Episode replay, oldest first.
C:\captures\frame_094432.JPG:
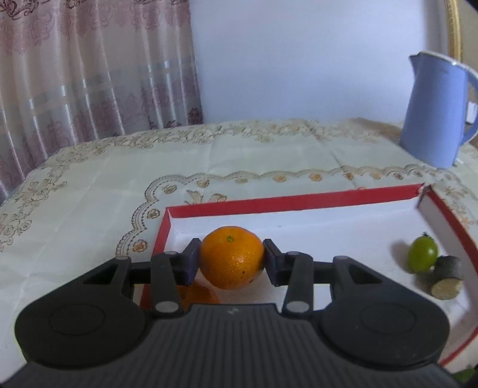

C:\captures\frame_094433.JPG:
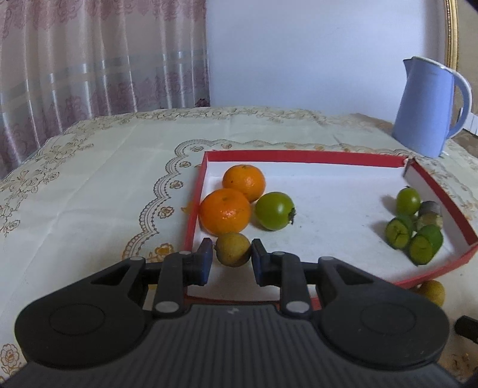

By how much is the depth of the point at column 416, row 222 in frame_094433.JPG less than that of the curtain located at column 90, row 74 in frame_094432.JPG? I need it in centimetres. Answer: 43 centimeters.
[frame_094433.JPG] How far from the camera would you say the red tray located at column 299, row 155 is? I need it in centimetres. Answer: 27 centimeters.
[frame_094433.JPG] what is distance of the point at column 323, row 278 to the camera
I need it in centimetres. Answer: 8 centimeters.
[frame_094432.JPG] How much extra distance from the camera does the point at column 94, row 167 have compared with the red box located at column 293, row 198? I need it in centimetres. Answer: 16 centimeters.
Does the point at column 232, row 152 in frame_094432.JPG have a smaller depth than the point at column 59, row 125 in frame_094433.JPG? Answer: Yes.
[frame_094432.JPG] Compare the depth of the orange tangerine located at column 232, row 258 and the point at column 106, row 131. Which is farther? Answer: The point at column 106, row 131.
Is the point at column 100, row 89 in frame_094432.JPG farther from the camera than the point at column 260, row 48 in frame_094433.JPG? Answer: No.
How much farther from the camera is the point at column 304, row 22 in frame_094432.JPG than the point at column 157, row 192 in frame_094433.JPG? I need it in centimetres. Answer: 49 centimeters.
